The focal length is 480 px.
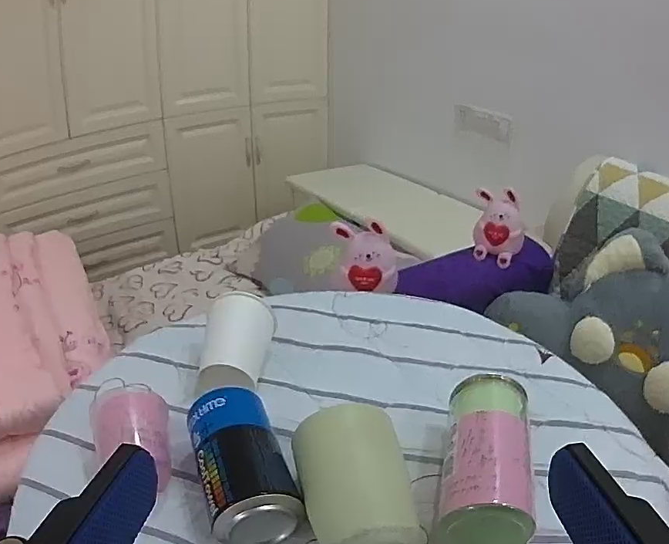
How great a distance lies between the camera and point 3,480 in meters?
0.608

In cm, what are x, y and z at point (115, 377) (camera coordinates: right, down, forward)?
(-22.6, 10.4, 44.2)

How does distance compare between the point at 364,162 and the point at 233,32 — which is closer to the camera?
the point at 233,32

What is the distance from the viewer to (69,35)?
1.444m

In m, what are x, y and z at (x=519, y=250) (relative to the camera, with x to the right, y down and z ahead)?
(0.409, -0.052, 0.997)

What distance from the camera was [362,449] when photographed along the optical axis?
298 mm

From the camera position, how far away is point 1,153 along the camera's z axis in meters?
1.469

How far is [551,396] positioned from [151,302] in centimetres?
124.2

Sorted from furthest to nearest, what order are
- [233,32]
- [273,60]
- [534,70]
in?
[273,60]
[233,32]
[534,70]

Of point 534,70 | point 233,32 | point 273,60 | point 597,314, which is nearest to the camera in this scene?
point 597,314

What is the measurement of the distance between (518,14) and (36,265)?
5.115 ft

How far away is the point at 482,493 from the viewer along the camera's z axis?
10.28 inches

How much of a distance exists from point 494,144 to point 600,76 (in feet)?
1.471

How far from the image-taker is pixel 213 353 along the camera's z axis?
407mm

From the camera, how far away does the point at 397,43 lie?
1.671 meters

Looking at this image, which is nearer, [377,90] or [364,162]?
[377,90]

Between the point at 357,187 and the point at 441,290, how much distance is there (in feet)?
3.014

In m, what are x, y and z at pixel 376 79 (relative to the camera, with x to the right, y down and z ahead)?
(0.166, -0.789, 1.835)

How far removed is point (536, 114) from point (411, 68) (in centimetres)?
57.1

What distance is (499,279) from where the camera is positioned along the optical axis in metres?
0.950

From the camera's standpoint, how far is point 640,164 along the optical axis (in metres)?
1.008

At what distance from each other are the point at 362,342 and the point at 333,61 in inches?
73.23

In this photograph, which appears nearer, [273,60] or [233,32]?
[233,32]
